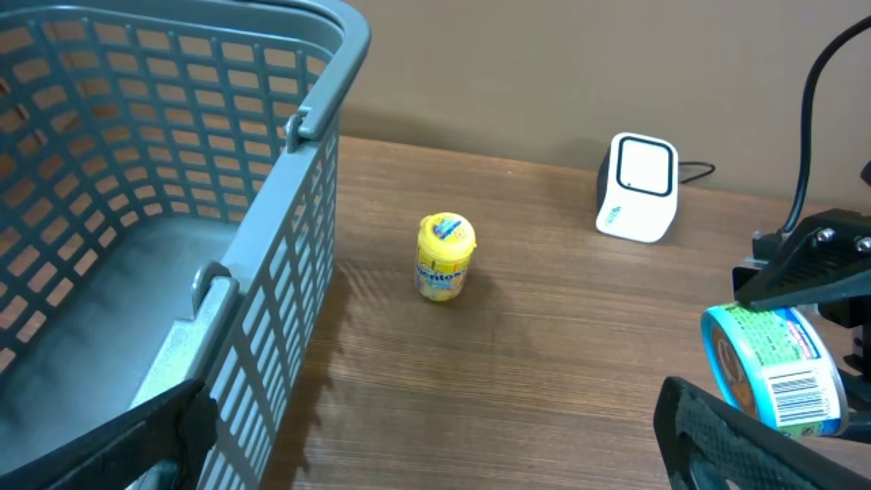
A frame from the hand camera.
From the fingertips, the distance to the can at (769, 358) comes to 202 millimetres.
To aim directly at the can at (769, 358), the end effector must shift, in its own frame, down.
